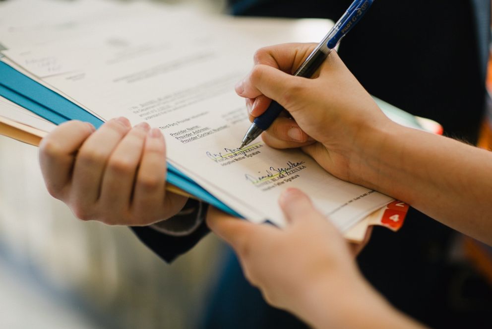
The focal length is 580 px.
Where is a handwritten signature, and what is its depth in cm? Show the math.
Position in the image: (273, 172)
Edges: (247, 179), (305, 162)
Size in pixels = √((305 - 247)² + (179 - 162)²) = 60 px
True size ≈ 4.2 cm
Distance from the camera = focal length × true size / size in pixels = 580 × 4.2 / 60 = 40.6 cm
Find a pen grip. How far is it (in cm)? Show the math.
Position in the image: (269, 115)
Edges: (258, 127), (279, 104)
Size in pixels = √((279 - 258)² + (127 - 104)²) = 31 px
True size ≈ 2.3 cm
Distance from the camera = focal length × true size / size in pixels = 580 × 2.3 / 31 = 43.0 cm
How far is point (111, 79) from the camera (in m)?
0.472
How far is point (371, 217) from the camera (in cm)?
38.4
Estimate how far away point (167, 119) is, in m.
0.435
